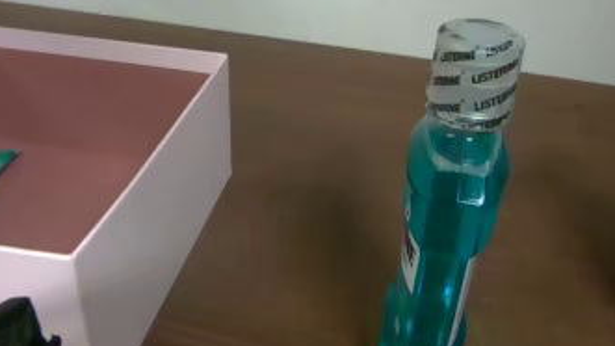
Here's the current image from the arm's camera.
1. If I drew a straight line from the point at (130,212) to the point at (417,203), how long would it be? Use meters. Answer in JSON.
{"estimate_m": 0.123}
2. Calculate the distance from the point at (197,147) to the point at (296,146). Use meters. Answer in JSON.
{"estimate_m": 0.138}
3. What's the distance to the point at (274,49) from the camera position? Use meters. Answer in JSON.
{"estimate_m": 0.620}
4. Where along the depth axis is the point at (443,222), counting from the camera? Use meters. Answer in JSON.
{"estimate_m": 0.218}
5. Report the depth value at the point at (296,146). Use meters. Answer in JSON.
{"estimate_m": 0.472}
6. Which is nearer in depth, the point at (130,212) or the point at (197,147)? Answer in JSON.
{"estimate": "point at (130,212)"}
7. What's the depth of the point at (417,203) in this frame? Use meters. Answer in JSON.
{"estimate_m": 0.225}
